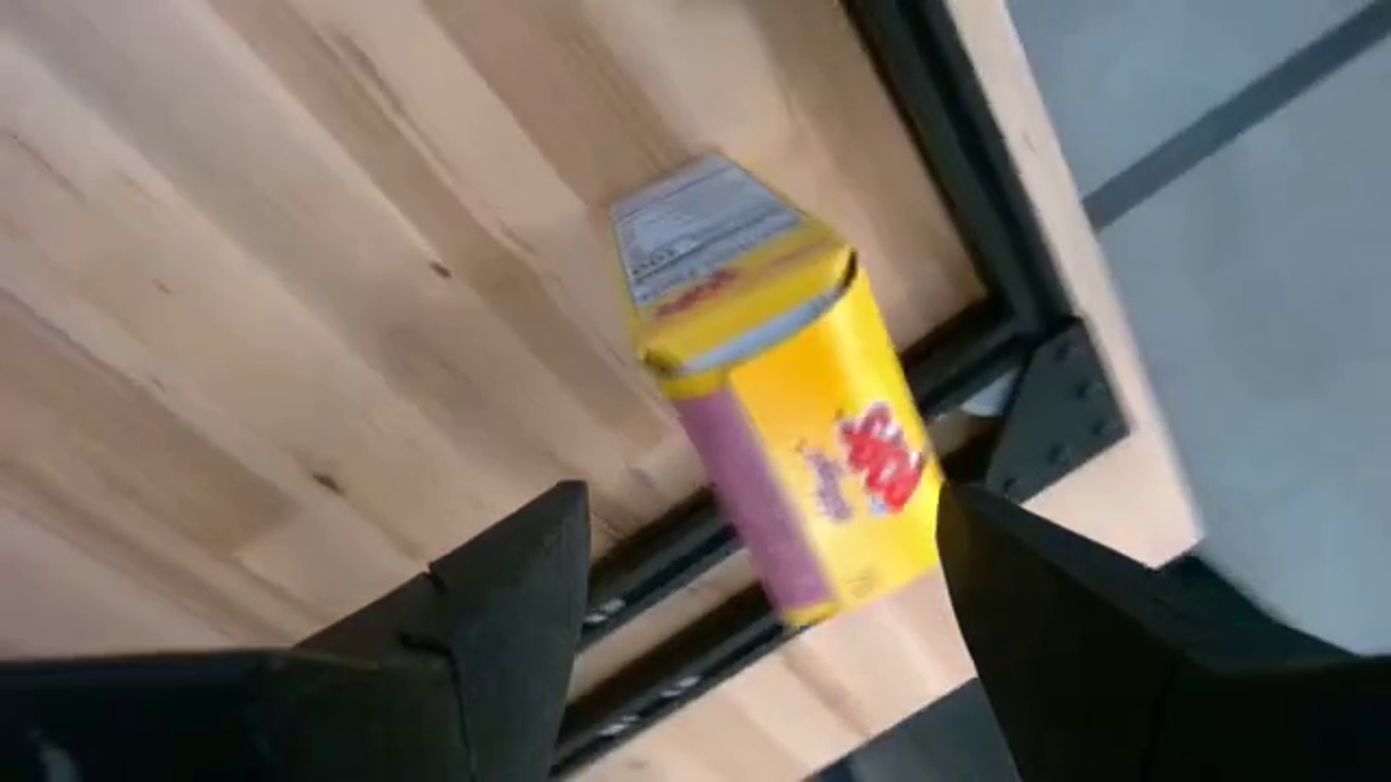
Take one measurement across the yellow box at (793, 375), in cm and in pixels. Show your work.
Physical size ≈ 3.7 cm
Edges: (688, 431), (884, 328)
Size in pixels = sqrt((884 - 688)^2 + (431 - 328)^2) = 221 px
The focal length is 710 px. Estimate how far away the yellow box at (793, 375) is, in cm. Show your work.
Depth = focal length * physical size / size in pixels = 710 * 3.7 / 221 = 11.9 cm
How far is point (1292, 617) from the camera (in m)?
1.803
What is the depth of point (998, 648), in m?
0.087
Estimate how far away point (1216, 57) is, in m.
1.109
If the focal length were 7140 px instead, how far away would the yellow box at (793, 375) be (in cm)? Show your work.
Depth = focal length * physical size / size in pixels = 7140 * 3.7 / 221 = 119.5 cm
